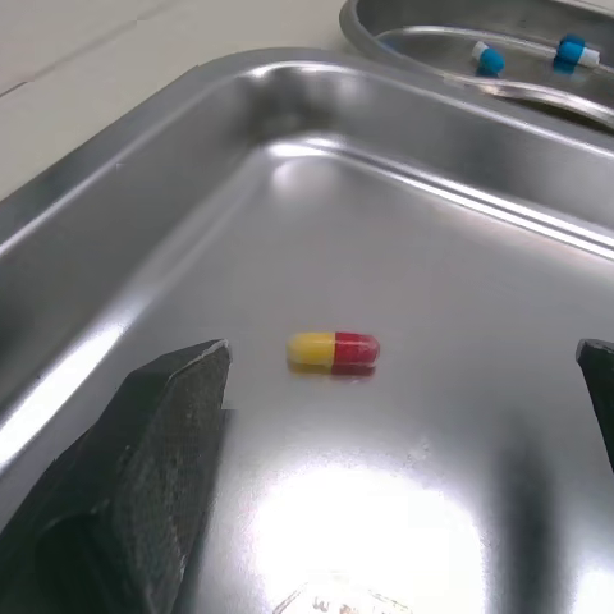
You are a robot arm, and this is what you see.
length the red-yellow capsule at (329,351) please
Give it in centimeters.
Roughly 2.1 cm at its longest.
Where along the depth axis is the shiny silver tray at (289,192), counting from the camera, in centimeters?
I'd estimate 15.8 cm.
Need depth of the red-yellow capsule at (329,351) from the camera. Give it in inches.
4.5 in from the camera.
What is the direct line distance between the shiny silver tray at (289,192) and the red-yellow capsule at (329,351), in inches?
About 2.6 in.
